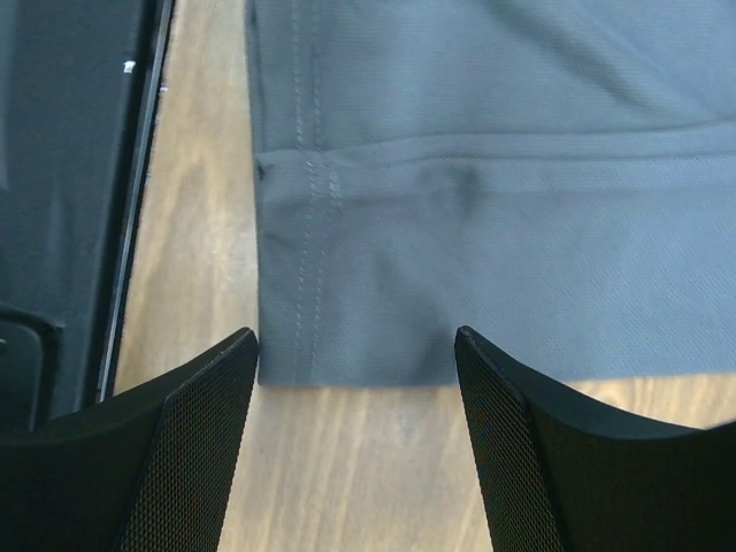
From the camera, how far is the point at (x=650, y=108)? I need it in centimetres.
The distance between the lens and the point at (x=650, y=108) is 15.8 cm.
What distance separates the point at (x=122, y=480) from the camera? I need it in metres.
The z-distance from the camera to the point at (x=122, y=480) is 0.070 m.
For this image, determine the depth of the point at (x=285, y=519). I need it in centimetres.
In camera coordinates, the point at (x=285, y=519) has a depth of 18.0 cm.
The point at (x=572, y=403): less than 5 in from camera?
yes
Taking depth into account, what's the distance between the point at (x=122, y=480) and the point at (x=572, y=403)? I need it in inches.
The straight-line distance between the point at (x=122, y=480) and the point at (x=572, y=403) is 3.1 in.
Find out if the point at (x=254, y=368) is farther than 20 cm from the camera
no
